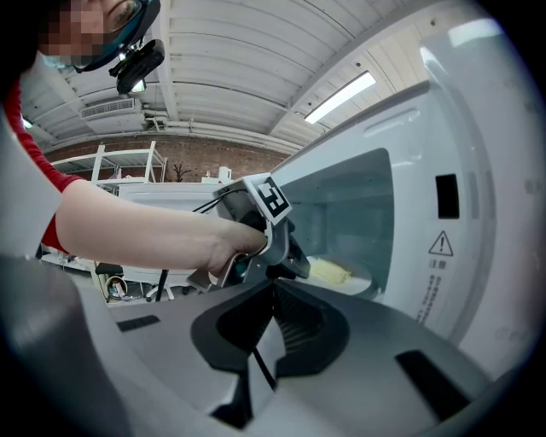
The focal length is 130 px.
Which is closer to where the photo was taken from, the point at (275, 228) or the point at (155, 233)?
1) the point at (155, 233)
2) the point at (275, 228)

1

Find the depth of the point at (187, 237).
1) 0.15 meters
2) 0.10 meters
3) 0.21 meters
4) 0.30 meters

2

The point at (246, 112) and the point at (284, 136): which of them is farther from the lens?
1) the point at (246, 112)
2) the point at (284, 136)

2

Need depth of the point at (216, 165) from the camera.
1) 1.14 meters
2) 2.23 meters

2

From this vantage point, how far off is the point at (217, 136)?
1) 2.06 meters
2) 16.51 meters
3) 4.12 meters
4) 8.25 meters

1

